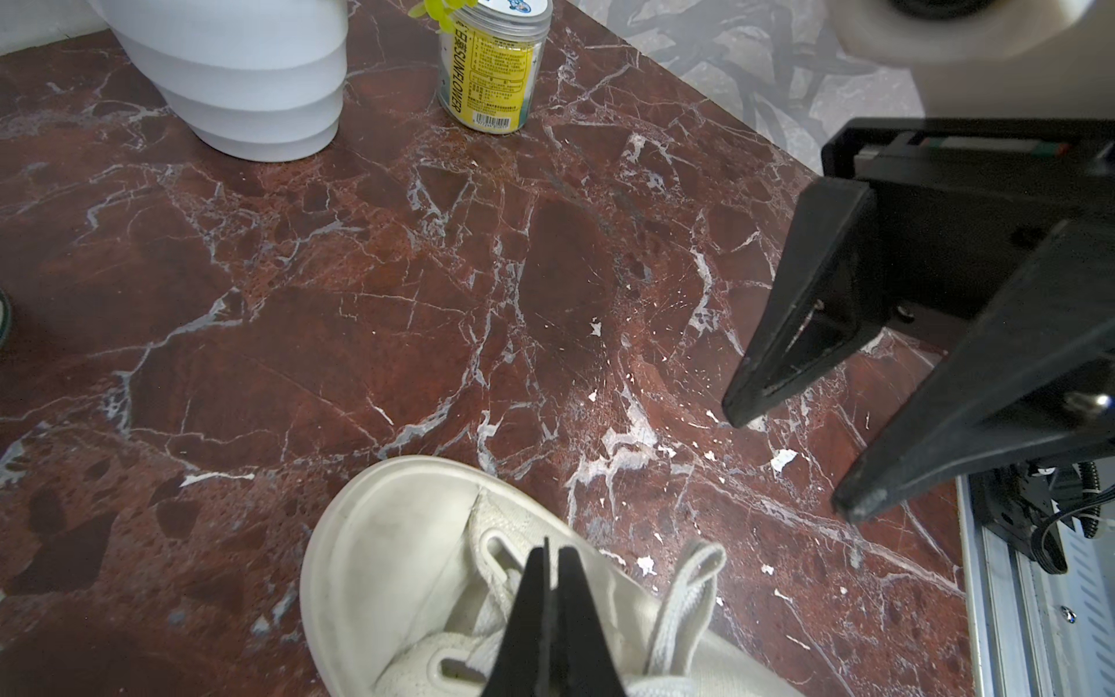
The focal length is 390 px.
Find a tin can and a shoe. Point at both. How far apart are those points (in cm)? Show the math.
Tin can: pixel (493, 45), depth ≈ 28.9 cm
Shoe: pixel (427, 533), depth ≈ 14.7 cm
Gap across the image ≈ 27.4 cm
Depth gap = 28.9 − 14.7 = 14.2 cm
Total distance = √(gap across the image² + depth gap²) = √(27.4² + 14.2²) = 30.9 cm
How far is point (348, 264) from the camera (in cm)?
24.7
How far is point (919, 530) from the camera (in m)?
0.286
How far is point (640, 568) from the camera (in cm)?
21.6
